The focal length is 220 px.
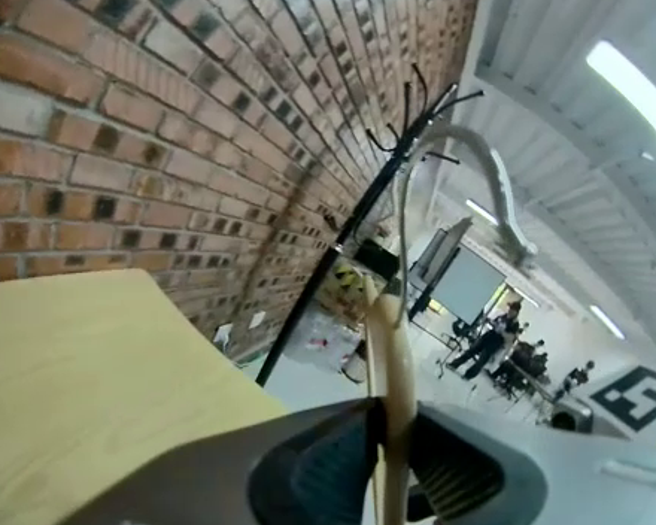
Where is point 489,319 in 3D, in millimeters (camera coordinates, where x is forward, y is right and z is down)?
(3235, 2870, 992)

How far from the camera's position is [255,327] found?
1194 millimetres

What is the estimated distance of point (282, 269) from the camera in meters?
1.099

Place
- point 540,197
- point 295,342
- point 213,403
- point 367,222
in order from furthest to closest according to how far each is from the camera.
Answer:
point 540,197, point 367,222, point 295,342, point 213,403

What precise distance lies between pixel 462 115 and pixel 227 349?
116.73 inches

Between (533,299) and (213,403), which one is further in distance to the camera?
(533,299)

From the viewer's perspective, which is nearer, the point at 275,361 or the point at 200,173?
the point at 200,173

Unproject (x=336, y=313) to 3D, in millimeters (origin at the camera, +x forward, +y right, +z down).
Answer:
(1438, 47, 331)

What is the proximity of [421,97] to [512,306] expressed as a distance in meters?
3.855

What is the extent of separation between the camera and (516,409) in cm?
238.4

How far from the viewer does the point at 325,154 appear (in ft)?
2.706

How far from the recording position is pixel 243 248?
787 millimetres

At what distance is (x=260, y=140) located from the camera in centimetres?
57.5

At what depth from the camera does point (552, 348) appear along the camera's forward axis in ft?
8.669

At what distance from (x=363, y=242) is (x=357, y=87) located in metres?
1.398

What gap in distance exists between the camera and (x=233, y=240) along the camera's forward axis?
724mm

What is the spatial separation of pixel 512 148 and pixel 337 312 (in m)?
2.606

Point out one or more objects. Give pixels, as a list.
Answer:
- hook (483, 164)
- hanger (386, 367)
